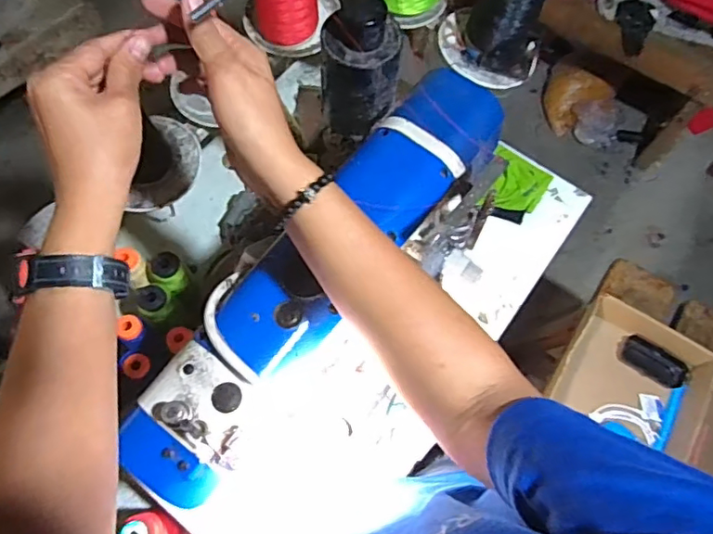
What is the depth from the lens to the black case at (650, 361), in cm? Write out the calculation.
Edge pixels: (621, 344), (686, 380)
Physical span across the view ~ 12.8 cm
Span in pixels = sqrt((686 - 621)**2 + (380 - 344)**2) = 74 px
Focal length ~ 550 px
Depth = focal length * physical span / span in pixels = 550 * 12.8 / 74 = 95.1 cm
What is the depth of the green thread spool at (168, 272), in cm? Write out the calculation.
Edge pixels: (147, 272), (188, 272)
Physical span across the view ~ 5.3 cm
Span in pixels = 188 - 147 = 41 px
Depth = focal length * physical span / span in pixels = 550 * 5.3 / 41 = 71.1 cm
